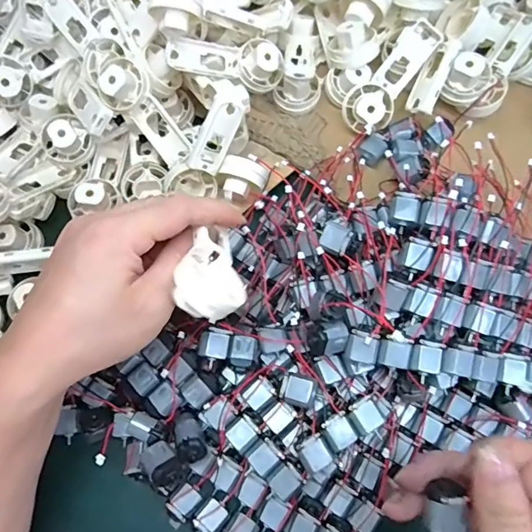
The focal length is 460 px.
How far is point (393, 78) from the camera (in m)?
0.35
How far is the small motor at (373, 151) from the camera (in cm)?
36.8
